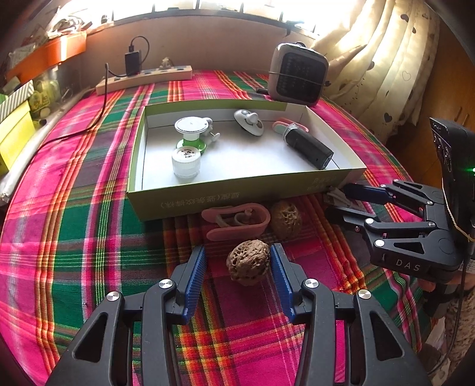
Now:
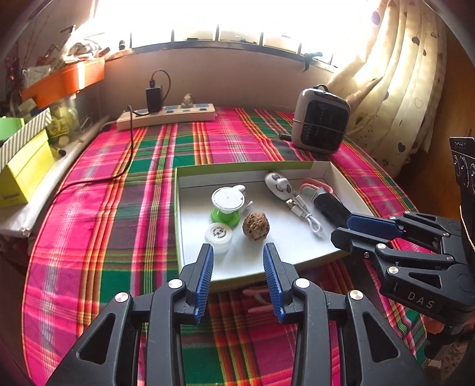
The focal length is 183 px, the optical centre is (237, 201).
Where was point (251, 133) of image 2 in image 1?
[227, 87]
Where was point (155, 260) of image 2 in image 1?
[115, 190]
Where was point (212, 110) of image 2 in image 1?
[189, 69]
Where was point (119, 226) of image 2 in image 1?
[86, 166]
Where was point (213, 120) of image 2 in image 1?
[190, 79]
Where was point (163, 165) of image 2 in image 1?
[135, 113]
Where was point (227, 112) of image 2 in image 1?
[206, 73]
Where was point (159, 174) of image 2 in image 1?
[131, 120]
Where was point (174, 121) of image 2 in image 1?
[151, 81]
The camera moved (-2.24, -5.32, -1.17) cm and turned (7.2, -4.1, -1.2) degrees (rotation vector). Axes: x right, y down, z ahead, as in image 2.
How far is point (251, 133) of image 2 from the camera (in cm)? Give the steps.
Same point in image 1: (227, 87)
Lens distortion: too large to triangulate
Depth by eye ≈ 39.0 cm
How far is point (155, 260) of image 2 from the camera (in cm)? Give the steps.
Same point in image 1: (115, 190)
Lens distortion: too large to triangulate
Depth by eye ≈ 16.7 cm
